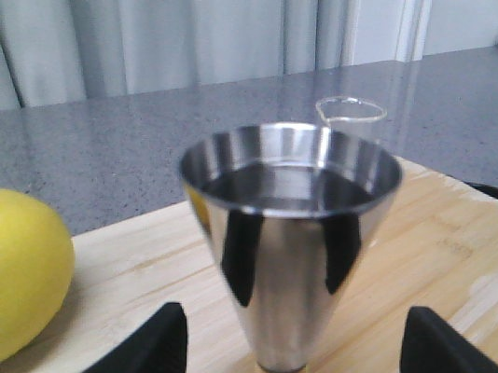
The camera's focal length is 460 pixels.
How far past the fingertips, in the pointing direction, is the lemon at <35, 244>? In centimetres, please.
roughly 6.1 centimetres
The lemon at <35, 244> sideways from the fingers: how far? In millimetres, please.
97 millimetres left
